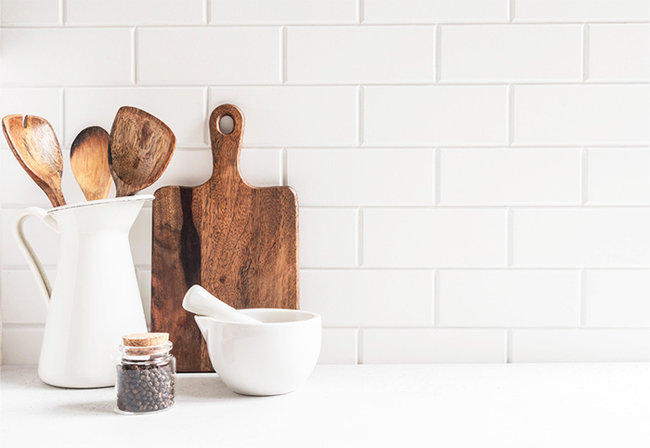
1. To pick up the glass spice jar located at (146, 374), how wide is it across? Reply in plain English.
The width of the glass spice jar located at (146, 374) is 6.6 centimeters.
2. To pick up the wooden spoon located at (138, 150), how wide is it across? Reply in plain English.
The width of the wooden spoon located at (138, 150) is 8.2 centimeters.
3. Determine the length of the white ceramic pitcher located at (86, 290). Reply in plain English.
Measured along its longest side, the white ceramic pitcher located at (86, 290) is about 22.8 centimeters.
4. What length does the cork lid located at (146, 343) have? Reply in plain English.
The longest measurement of the cork lid located at (146, 343) is around 5.2 centimeters.
